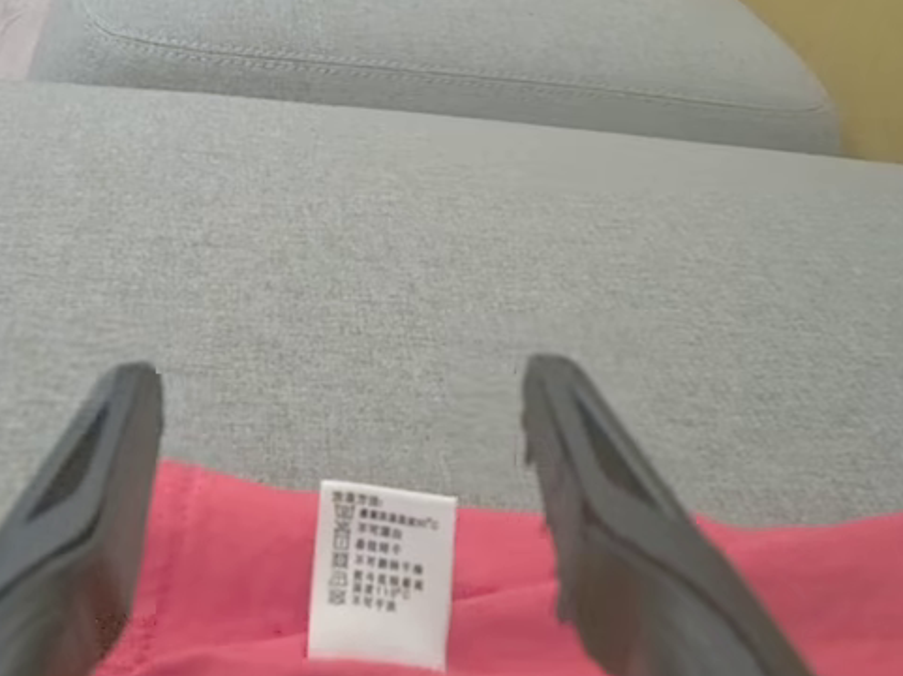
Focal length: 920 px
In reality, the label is 1 in wide.
